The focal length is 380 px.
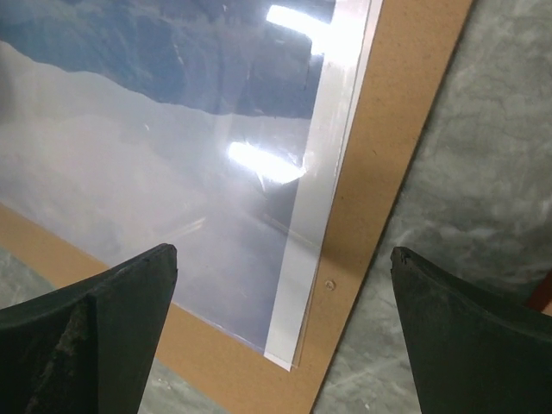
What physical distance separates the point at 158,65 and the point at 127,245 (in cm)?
11.2

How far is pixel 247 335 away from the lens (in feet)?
0.67

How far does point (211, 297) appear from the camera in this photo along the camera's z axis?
20.9cm

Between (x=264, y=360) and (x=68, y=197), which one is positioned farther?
(x=68, y=197)

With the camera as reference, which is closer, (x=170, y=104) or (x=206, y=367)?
(x=170, y=104)

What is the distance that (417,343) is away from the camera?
4.47 inches

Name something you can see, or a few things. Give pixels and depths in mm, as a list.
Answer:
- board (390,129): 132 mm

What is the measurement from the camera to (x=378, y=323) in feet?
0.54

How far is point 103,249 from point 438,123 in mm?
218

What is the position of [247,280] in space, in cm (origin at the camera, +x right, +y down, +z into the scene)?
(-1.4, 3.7, 19.1)

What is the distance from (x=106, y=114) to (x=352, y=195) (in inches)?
5.64

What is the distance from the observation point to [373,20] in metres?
0.12

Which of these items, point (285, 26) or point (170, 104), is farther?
point (170, 104)

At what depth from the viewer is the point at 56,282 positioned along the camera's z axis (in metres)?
0.30

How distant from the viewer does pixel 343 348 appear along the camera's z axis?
17.8cm

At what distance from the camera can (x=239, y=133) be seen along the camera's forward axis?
0.545 feet

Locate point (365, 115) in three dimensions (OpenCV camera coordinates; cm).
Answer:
(3.3, -3.4, 13.5)

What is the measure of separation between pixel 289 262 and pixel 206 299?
65mm
